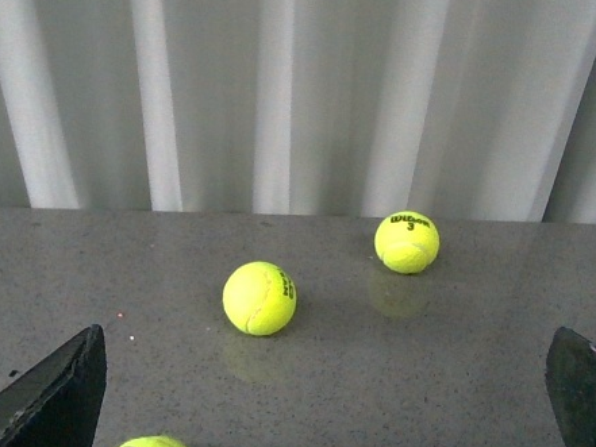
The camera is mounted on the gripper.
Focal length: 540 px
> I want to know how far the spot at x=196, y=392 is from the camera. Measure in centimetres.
approx. 43.8 cm
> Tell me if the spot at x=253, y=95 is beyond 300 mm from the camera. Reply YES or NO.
YES
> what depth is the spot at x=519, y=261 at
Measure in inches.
approx. 26.1 in
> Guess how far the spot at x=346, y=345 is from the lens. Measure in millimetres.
approx. 505 mm
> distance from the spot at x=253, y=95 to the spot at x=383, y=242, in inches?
approx. 9.1 in
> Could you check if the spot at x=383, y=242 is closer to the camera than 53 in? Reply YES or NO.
YES
